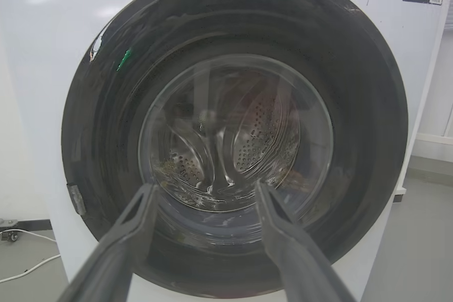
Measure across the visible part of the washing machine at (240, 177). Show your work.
Physical size: about 54.3 cm
Edge pixels: (38, 177), (397, 177)
Size in the image = 397 - 38 = 359 px
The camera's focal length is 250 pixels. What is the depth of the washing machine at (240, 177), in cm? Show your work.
Distance from the camera = focal length * physical size / size in the image = 250 * 54.3 / 359 = 37.8 cm
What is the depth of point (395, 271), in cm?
80.2
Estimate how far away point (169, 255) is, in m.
0.42
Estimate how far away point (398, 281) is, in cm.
76.3
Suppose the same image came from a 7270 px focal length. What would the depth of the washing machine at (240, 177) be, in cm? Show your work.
Distance from the camera = focal length * physical size / size in the image = 7270 * 54.3 / 359 = 1099.6 cm
